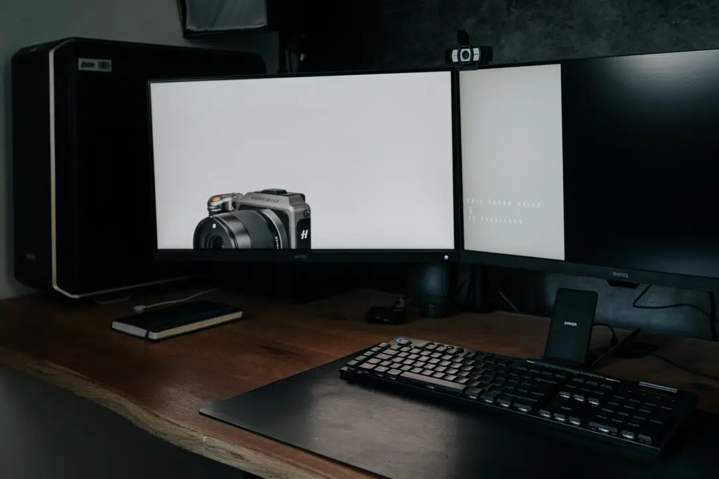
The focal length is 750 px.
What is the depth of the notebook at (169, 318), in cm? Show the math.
Edges: (123, 332), (233, 305)
Real size ~ 19.7 cm
Apparent size = sqrt((233 - 123)**2 + (332 - 305)**2) = 113 px
Distance from the camera = focal length * real size / apparent size = 750 * 19.7 / 113 = 130.8 cm
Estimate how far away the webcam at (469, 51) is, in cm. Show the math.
Edges: (445, 52), (492, 52)
Real size ~ 7.9 cm
Apparent size = 492 - 445 = 47 px
Distance from the camera = focal length * real size / apparent size = 750 * 7.9 / 47 = 126.1 cm
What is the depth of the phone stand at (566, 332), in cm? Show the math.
Edges: (578, 289), (565, 365)
Real size ~ 11.0 cm
Apparent size = sqrt((578 - 565)**2 + (365 - 289)**2) = 77 px
Distance from the camera = focal length * real size / apparent size = 750 * 11.0 / 77 = 107.1 cm
